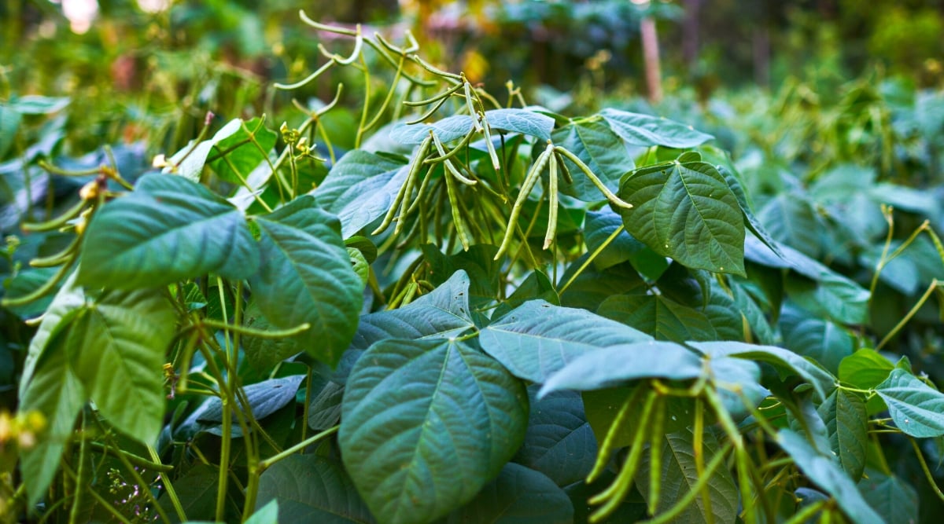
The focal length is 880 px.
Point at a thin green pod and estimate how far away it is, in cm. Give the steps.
Position in the image: (523, 198)
Edge pixels: (495, 259), (548, 143)
Size in the image = √((548 − 495)² + (259 − 143)²) = 128 px
Physical size ≈ 8.2 cm
Distance = focal length × physical size ÷ size in the image = 880 × 8.2 ÷ 128 = 56.4 cm
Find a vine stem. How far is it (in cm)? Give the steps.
Position in the image: (296, 448)
Edge pixels: (258, 470), (340, 426)
Size in the image = √((340 − 258)² + (470 − 426)²) = 93 px
Physical size ≈ 5.4 cm
Distance = focal length × physical size ÷ size in the image = 880 × 5.4 ÷ 93 = 51.1 cm
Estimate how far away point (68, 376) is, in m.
0.47
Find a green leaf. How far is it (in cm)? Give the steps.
Position in the image: (166, 236)
Edge pixels: (83, 244), (247, 229)
Size in the image = √((247 − 83)² + (244 − 229)²) = 165 px
Physical size ≈ 8.6 cm
Distance = focal length × physical size ÷ size in the image = 880 × 8.6 ÷ 165 = 45.9 cm
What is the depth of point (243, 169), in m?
0.80
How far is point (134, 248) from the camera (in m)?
0.45
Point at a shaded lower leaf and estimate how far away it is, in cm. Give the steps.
Position in the image: (307, 277)
Edge pixels: (285, 206), (334, 364)
Size in the image = √((334 − 285)² + (364 − 206)²) = 165 px
Physical size ≈ 9.4 cm
Distance = focal length × physical size ÷ size in the image = 880 × 9.4 ÷ 165 = 50.1 cm
